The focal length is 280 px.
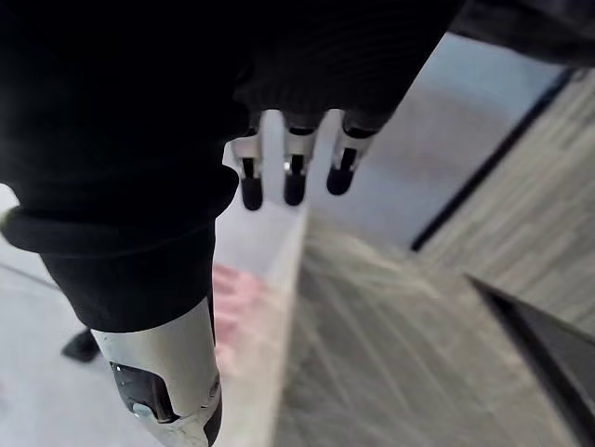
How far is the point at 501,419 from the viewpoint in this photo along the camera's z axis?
154mm

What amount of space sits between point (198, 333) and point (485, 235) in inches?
50.12

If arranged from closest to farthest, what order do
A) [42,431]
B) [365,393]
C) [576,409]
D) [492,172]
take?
1. [365,393]
2. [576,409]
3. [42,431]
4. [492,172]

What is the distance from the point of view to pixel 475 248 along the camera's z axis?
1107 mm

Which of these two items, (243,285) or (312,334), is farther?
(243,285)

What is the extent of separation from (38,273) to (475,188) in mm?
1544

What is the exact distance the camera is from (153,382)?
0.071 meters

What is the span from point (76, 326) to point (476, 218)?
1377 millimetres

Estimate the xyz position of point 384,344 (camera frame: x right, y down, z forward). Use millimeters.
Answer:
(56, 65, 166)

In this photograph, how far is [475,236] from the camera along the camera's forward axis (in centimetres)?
113.5

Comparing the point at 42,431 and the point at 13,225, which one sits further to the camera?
the point at 42,431

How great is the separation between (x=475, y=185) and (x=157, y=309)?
4.805ft

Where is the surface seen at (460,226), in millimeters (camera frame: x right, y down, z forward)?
(757, -32, 1251)

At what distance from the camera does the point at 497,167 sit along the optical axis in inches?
46.42

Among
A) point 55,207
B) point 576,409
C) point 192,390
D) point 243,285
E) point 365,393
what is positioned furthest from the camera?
point 243,285

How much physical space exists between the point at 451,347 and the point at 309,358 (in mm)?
112

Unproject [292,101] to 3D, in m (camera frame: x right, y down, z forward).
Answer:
(0.000, -0.032, 0.069)

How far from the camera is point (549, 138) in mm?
977

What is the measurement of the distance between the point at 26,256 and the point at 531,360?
91.6 centimetres

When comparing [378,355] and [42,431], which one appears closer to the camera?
[378,355]

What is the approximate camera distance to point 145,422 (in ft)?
0.253

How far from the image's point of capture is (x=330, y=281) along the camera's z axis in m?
0.197

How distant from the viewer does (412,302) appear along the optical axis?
217 millimetres
